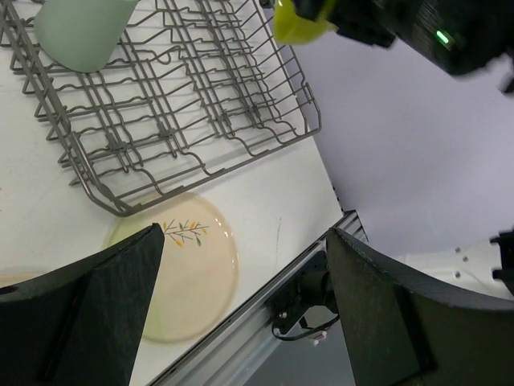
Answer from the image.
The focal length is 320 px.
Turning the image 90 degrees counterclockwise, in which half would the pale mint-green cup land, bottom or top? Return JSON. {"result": "bottom"}
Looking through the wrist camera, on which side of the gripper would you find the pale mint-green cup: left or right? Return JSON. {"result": "left"}
